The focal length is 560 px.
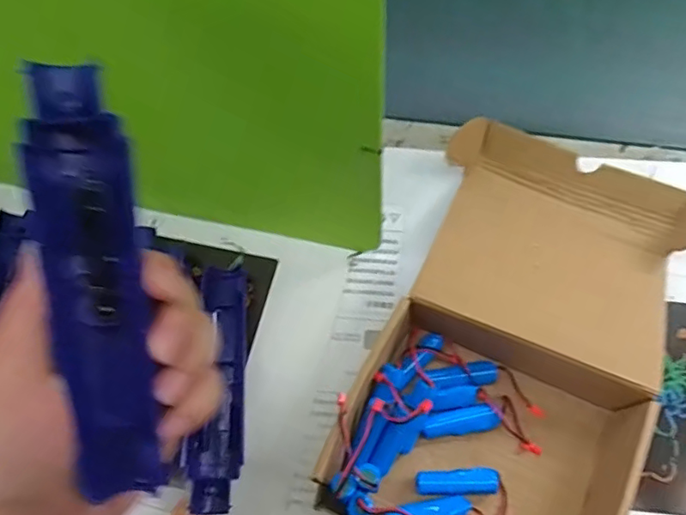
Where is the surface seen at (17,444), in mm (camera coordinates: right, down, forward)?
(-118, 68, 201)

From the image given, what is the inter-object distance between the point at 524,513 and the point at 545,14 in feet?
1.361

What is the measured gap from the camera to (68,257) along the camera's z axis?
0.733ft

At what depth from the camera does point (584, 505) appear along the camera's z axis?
1.127 ft

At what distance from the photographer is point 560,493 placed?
0.349 m

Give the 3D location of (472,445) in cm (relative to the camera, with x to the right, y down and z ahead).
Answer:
(8.7, 12.7, 36.4)

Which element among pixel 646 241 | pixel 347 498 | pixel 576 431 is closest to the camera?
pixel 347 498

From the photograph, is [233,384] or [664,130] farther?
[664,130]

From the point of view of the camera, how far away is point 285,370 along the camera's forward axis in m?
0.390

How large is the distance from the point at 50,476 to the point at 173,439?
4.6 centimetres

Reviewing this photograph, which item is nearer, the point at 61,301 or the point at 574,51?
the point at 61,301

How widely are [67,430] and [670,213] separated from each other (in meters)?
0.409

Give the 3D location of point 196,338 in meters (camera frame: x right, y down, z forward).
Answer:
(-0.062, 0.035, 0.237)

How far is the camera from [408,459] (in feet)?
1.185

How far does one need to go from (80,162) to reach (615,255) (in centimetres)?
34.7

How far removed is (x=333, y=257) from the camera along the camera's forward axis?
0.425 m

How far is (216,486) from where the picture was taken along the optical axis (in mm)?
345

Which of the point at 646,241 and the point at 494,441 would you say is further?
the point at 646,241

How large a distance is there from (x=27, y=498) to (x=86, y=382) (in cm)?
4.7

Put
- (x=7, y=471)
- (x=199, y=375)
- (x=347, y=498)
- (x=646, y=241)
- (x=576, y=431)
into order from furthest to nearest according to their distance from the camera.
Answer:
1. (x=646, y=241)
2. (x=576, y=431)
3. (x=347, y=498)
4. (x=199, y=375)
5. (x=7, y=471)

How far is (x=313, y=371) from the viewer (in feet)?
1.290

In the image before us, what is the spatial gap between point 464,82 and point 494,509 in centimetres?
33.8

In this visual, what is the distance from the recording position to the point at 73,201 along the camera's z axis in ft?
0.743
